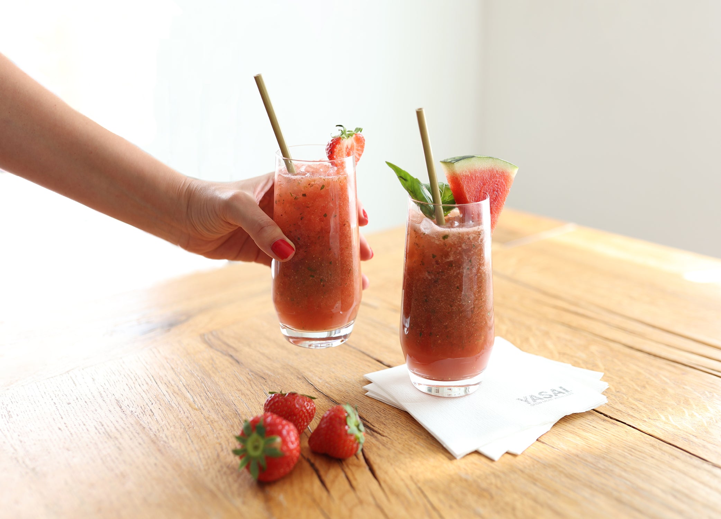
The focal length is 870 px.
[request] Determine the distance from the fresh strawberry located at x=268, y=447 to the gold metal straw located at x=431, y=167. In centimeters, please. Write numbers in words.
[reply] Twenty centimetres.
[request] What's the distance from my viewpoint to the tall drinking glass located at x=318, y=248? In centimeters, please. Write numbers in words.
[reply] Sixty-five centimetres.
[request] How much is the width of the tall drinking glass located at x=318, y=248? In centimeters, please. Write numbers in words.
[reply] Six centimetres.
